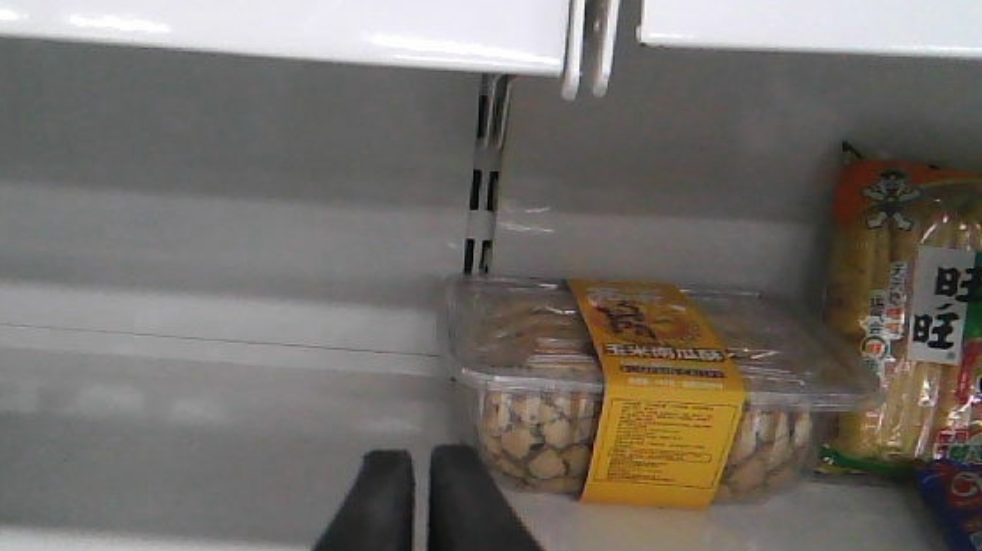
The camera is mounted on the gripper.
1. Please say whether the yellow label lies to the right of the robot's hand. Yes or no?
Yes
2. How far does the arm still need to advance before the fingertips are even with the yellow label?
Approx. 0.304 m
